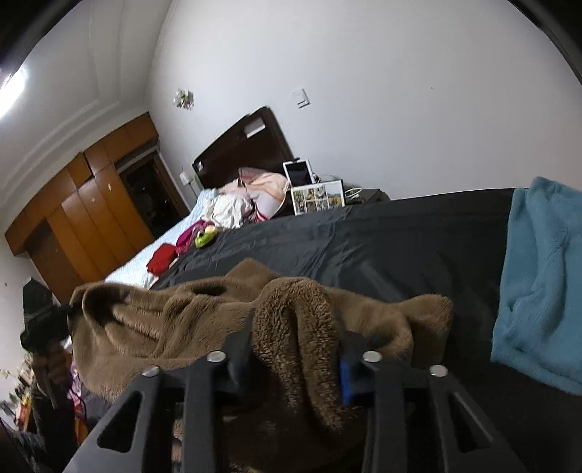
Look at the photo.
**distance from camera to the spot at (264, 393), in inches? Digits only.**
3.1

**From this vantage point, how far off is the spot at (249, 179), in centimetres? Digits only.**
145.8

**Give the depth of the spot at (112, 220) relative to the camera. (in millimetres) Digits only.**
2584

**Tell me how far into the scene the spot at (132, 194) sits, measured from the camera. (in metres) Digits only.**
3.052

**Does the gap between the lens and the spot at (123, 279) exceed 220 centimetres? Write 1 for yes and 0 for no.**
0

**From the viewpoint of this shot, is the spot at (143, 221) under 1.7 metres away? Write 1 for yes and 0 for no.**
0

